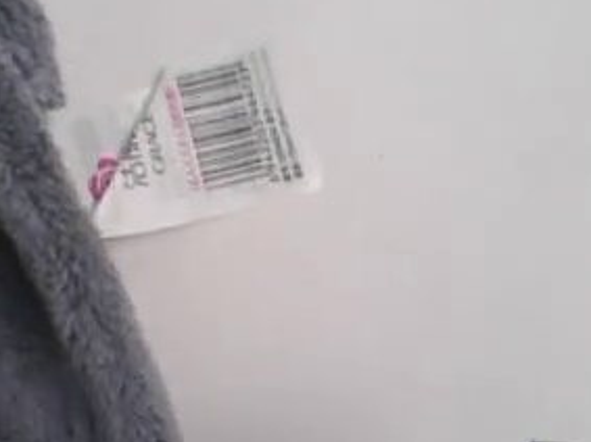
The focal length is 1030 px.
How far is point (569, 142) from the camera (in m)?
0.173
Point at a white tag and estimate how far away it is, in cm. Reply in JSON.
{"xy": [191, 149], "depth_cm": 18.5}
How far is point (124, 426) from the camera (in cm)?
17.4
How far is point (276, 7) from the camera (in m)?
0.186
